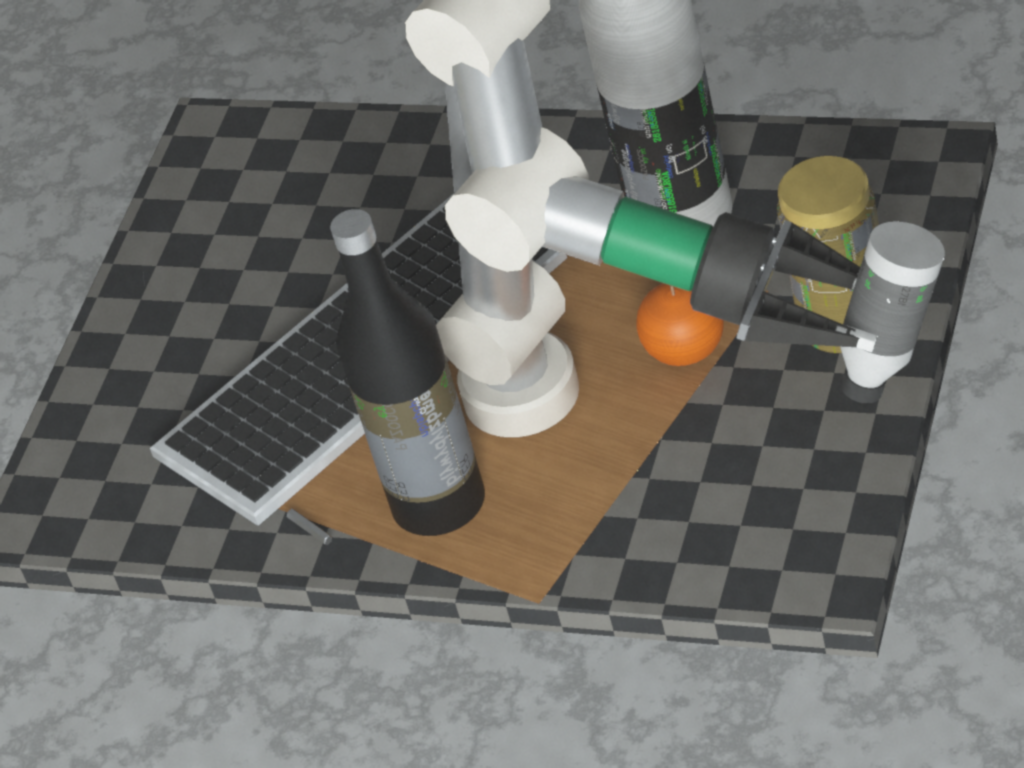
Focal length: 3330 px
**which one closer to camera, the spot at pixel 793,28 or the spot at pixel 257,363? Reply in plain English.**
Of the two, the spot at pixel 793,28 and the spot at pixel 257,363, the one nearest the camera is the spot at pixel 257,363.

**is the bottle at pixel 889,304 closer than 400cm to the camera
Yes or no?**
yes

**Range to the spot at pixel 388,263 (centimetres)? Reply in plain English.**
Relative to the camera, the spot at pixel 388,263 sits at a depth of 279cm.

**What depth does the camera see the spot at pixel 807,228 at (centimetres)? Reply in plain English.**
The depth of the spot at pixel 807,228 is 254cm.

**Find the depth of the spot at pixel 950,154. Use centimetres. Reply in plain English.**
From the lens, the spot at pixel 950,154 is about 277cm away.

